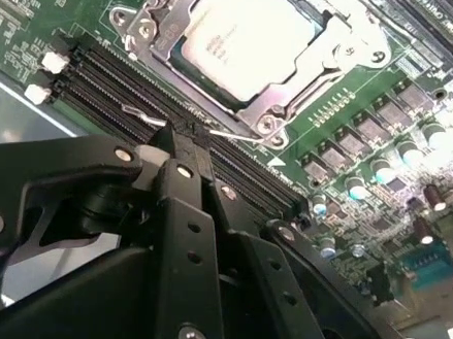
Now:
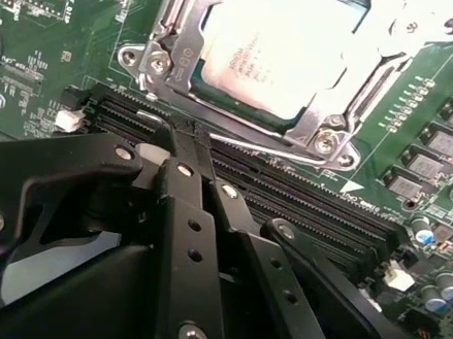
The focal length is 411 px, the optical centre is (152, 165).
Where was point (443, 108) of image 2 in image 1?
[356, 116]
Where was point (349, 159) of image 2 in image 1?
[280, 140]
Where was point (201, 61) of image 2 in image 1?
[184, 37]
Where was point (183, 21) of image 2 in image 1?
[176, 0]
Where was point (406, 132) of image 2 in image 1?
[326, 128]
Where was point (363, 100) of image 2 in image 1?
[303, 99]
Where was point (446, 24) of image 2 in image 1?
[374, 54]
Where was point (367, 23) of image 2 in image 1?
[320, 40]
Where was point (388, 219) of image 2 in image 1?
[297, 192]
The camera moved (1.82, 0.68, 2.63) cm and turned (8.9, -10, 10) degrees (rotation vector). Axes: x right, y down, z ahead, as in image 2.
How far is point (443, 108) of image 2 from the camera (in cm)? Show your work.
In image 1: (356, 116)
Lens distortion: small
Without the rotation = (356, 116) rotated by (-8.9, 10, -10) degrees = (443, 134)
Parallax in y = 134 - 108 = 26 px
Pixels from centre = 134 - 165 = -31 px
Depth = (focal length · move down - pixels from centre · move ahead) / parallax = (411 · 0.68 - (-31) · 2.63) / 26 = (279.48 - (-81.53)) / 26 = 361.01 / 26 = 13.9 cm
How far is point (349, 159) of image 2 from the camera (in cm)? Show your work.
In image 1: (280, 140)
Lens distortion: small
Without the rotation = (280, 140) rotated by (-8.9, 10, -10) degrees = (362, 174)
Parallax in y = 174 - 159 = 15 px
Pixels from centre = 174 - 165 = 9 px
Depth = (focal length · move down - pixels from centre · move ahead) / parallax = (411 · 0.68 - 9 · 2.63) / 15 = (279.48 - 23.67) / 15 = 255.81 / 15 = 17.1 cm
